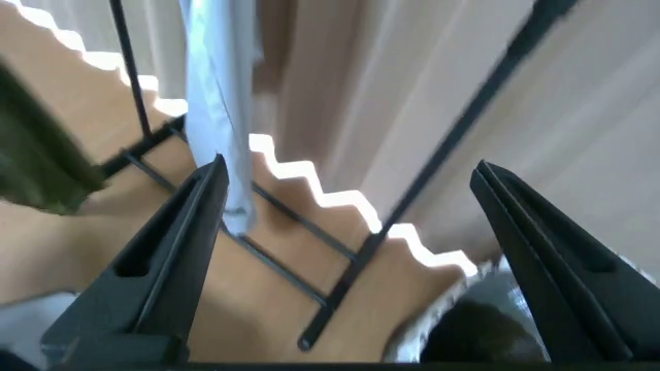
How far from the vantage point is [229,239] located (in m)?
0.933
